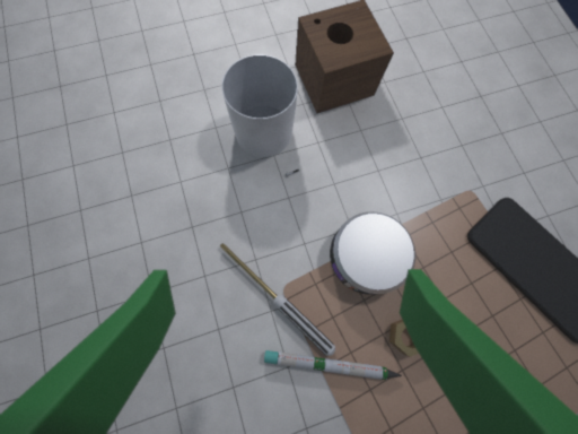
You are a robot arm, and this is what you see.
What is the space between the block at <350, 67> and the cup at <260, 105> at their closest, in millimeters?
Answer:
Roughly 35 millimetres
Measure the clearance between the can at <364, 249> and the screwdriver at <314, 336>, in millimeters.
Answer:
Roughly 53 millimetres
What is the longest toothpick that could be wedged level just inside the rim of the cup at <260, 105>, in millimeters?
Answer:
Roughly 73 millimetres
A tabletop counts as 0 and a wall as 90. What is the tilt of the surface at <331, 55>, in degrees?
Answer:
Roughly 0 deg
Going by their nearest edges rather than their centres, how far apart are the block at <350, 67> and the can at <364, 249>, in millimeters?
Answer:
Roughly 146 millimetres
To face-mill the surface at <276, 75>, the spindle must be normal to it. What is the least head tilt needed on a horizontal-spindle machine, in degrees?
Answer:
Roughly 1 deg
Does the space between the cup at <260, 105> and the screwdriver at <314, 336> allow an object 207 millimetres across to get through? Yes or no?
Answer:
No
